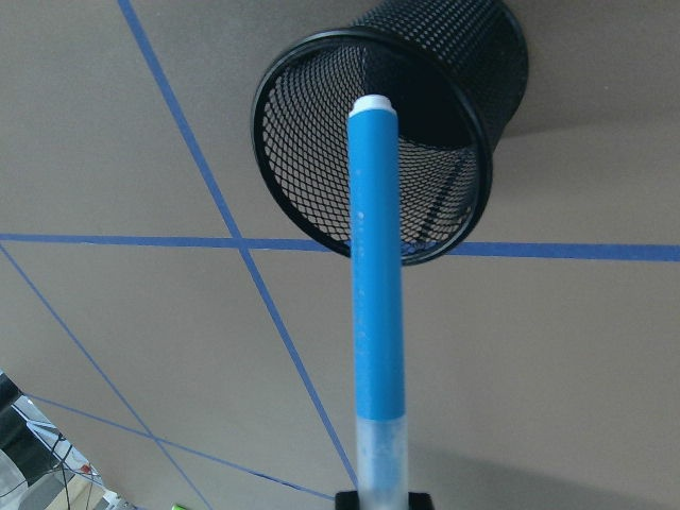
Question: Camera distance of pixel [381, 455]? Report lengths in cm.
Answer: 13.6

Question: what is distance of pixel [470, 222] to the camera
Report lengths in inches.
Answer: 6.8

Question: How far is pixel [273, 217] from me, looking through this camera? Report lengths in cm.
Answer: 36.1

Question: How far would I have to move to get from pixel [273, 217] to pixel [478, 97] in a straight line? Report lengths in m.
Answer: 0.229

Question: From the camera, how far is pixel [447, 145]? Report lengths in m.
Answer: 0.261

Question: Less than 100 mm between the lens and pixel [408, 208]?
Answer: no

